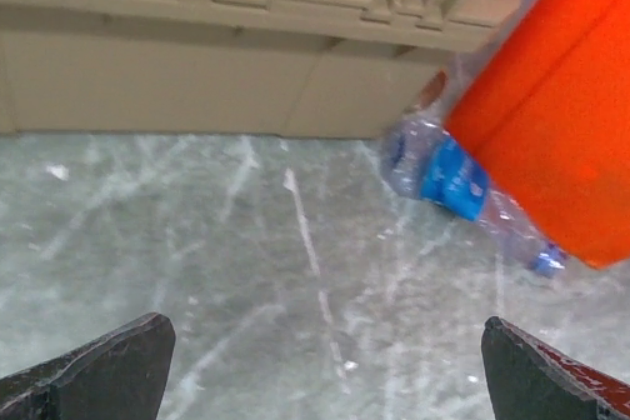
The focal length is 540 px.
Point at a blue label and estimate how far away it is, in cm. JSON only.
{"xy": [456, 178], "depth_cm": 47.5}
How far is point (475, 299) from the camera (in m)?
0.49
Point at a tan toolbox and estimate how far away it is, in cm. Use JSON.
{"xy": [291, 46], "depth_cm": 35.9}
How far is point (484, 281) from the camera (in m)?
0.50
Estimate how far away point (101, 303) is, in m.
0.37
